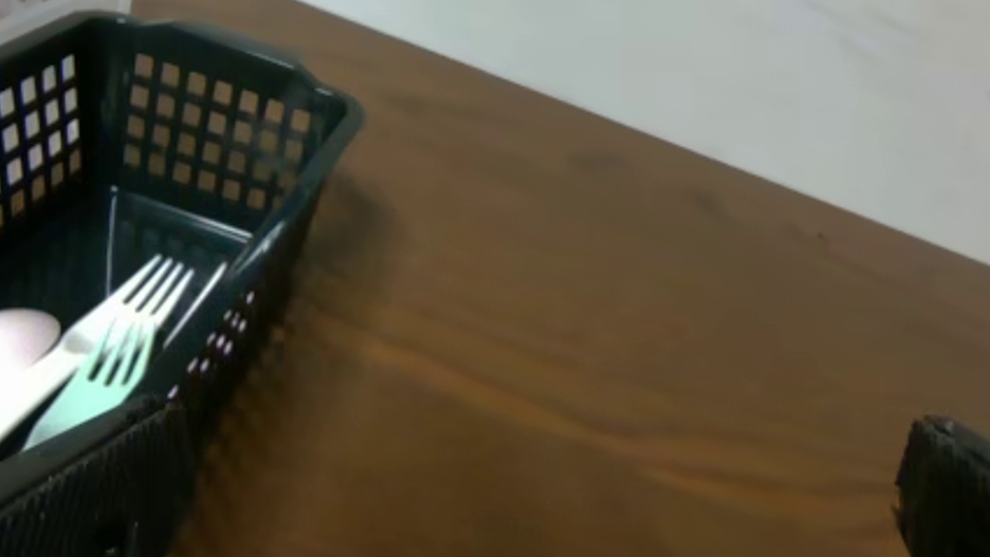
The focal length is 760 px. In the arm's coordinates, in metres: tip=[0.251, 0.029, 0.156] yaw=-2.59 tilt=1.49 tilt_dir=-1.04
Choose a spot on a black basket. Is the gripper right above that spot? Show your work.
Black basket: pixel (150, 124)
Where the gripper would land: below the image
Offset right in the image: about -0.150 m
Offset up in the image: about 0.233 m
Image right, in the arm's axes = (cos(yaw), sin(yaw)) = (cos(-2.59), sin(-2.59)) = (-0.852, -0.524)
Image up, in the arm's axes = (-sin(yaw), cos(yaw)) = (0.524, -0.852)
Move = offset right * image right + offset up * image up = -0.150 * (-0.852, -0.524) + 0.233 * (0.524, -0.852) = (0.250, -0.120) m
New position = tip + move = (0.251, 0.029) + (0.250, -0.120) = (0.501, -0.091) m
Distance to move = sqrt(0.250^2 + (-0.120)^2) = 0.277 m
Lined up (within 0.02 m)? 0.277 >= 0.02, so no
